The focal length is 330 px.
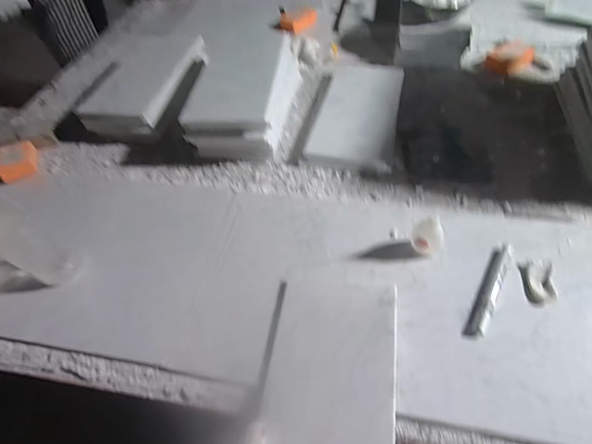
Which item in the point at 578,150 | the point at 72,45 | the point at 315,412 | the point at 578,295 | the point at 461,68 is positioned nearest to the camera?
the point at 315,412

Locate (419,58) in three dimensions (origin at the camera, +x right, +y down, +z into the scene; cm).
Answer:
(29.7, -39.1, 78.5)

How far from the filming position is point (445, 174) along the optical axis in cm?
59.0

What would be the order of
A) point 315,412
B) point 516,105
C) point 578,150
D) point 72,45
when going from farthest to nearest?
point 72,45 → point 516,105 → point 578,150 → point 315,412

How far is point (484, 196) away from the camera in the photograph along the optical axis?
553mm

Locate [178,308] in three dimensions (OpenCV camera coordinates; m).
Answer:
(-0.171, 0.127, 0.499)

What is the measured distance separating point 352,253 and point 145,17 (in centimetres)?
113.7

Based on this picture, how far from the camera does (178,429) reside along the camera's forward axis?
102.6 cm

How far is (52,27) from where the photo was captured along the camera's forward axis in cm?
132.4

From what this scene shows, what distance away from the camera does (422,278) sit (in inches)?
18.44

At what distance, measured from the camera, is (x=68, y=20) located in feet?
4.360

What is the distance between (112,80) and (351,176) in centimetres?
57.0

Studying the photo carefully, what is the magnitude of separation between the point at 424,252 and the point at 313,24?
75.5cm

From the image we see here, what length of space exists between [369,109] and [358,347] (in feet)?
1.576

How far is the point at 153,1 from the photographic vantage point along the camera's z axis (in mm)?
1220

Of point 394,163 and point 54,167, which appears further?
point 54,167

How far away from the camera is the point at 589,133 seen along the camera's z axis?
0.585m

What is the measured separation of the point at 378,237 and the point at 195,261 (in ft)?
0.964

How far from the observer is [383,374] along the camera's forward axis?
0.382 meters

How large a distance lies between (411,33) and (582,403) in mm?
758

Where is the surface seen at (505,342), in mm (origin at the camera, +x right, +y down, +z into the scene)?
(264, 152, 409)

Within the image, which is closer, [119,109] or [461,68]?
[119,109]

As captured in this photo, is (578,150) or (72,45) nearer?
(578,150)
